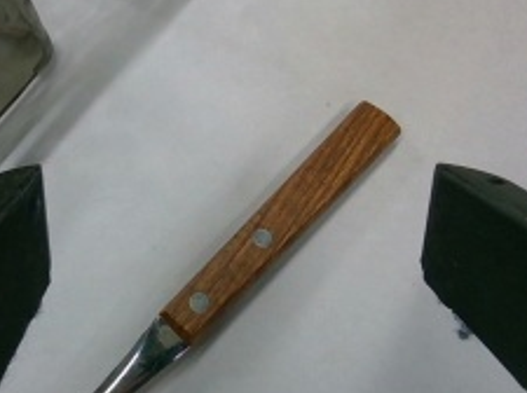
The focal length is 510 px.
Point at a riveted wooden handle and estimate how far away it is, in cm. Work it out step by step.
Pixel: (366, 129)
Opposite edges: (174, 328), (383, 114)
Size in the image = √((383 - 174)² + (328 - 114)²) = 299 px
True size ≈ 9.6 cm
Distance = focal length · true size / size in the image = 510 · 9.6 / 299 = 16.4 cm
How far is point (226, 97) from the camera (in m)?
0.184
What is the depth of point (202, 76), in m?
0.187
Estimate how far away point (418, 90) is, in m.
0.181
